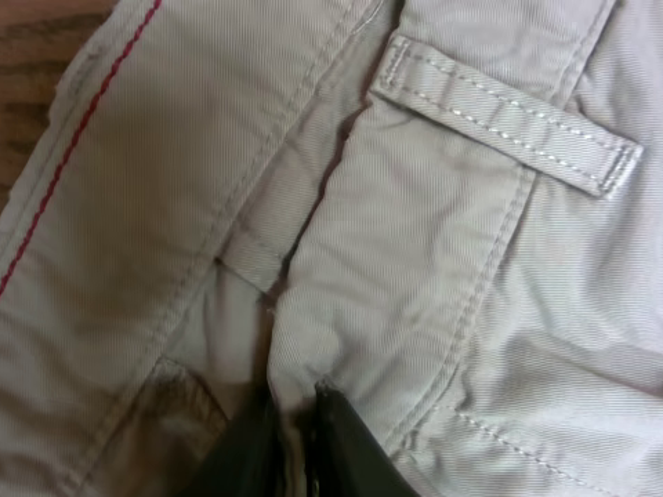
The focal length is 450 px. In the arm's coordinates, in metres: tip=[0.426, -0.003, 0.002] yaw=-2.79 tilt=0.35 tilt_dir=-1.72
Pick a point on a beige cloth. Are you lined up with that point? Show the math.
Beige cloth: at (392, 198)
Where the gripper would land: (296, 408)
Offset right in the image ~ 0.021 m
Offset up in the image ~ 0.045 m
Image right, in the arm's axes = (cos(yaw), sin(yaw)) = (cos(-2.79), sin(-2.79)) = (-0.939, -0.344)
Image up, in the arm's axes = (-sin(yaw), cos(yaw)) = (0.344, -0.939)
Move = offset right * image right + offset up * image up = 0.021 * (-0.939, -0.344) + 0.045 * (0.344, -0.939) = (-0.004, -0.049) m
Target = tip + move = (0.426, -0.003) + (-0.004, -0.049) = (0.422, -0.052) m
Length of the move = sqrt((-0.004)**2 + (-0.049)**2) = 0.049 m
Lined up (within 0.02 m)? 0.049 >= 0.02, so no
